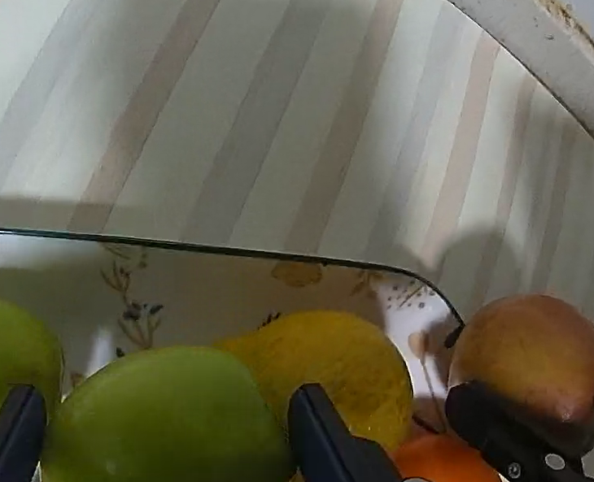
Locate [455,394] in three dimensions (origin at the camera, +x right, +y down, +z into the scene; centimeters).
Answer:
(5.6, 5.0, 15.9)

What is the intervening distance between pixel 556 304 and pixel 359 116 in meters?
0.11

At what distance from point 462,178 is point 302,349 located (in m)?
0.14

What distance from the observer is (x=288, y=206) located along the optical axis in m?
0.20

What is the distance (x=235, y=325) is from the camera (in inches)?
6.92

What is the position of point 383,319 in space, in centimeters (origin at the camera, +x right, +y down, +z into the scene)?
(3.5, 3.0, 19.6)

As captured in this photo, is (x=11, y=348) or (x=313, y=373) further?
(x=313, y=373)

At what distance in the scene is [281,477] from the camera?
99mm

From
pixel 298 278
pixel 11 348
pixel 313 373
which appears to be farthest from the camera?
pixel 298 278

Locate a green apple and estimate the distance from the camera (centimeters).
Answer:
(161,458), 8.5 centimeters

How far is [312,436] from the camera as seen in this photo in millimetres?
97

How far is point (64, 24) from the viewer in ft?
0.55

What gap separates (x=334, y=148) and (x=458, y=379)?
10.5 cm

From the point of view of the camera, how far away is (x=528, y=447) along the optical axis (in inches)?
5.22

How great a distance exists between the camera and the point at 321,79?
20.9 cm

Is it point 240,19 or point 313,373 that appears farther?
point 240,19

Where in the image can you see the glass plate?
[15,242]

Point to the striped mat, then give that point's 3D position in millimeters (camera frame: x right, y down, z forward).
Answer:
[80,35], at (-80, -82, 169)

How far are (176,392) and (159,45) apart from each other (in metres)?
0.14

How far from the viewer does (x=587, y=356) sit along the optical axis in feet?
0.48
